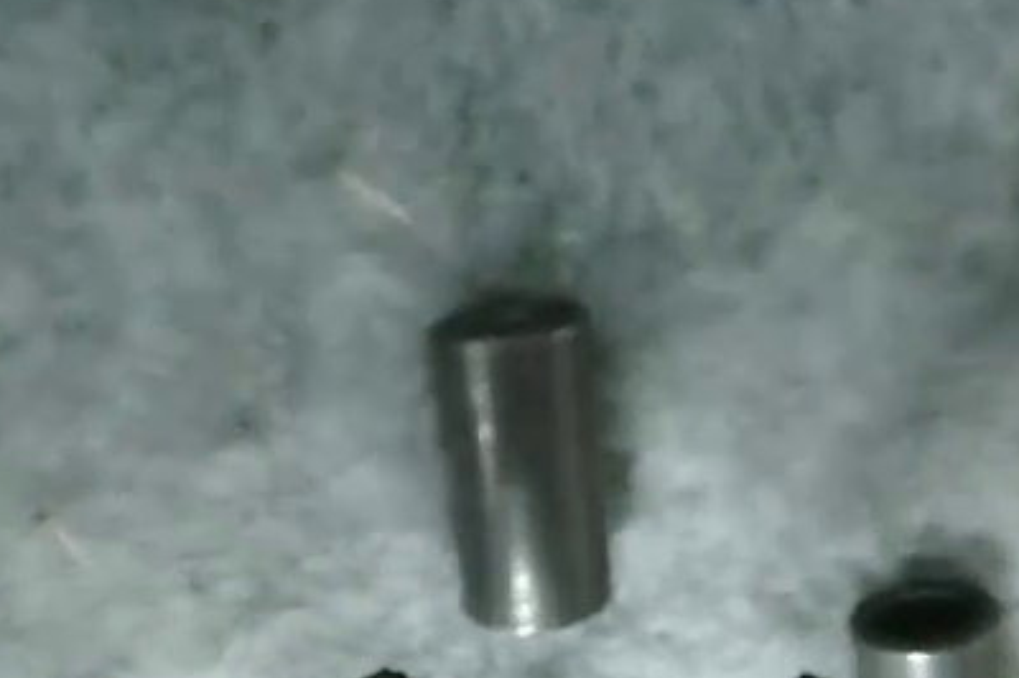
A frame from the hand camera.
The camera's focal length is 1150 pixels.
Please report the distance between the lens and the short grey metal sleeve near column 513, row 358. 11.7 centimeters
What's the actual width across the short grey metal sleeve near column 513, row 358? 1.7 centimeters
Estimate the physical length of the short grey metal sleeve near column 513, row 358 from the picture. 3.8 centimeters
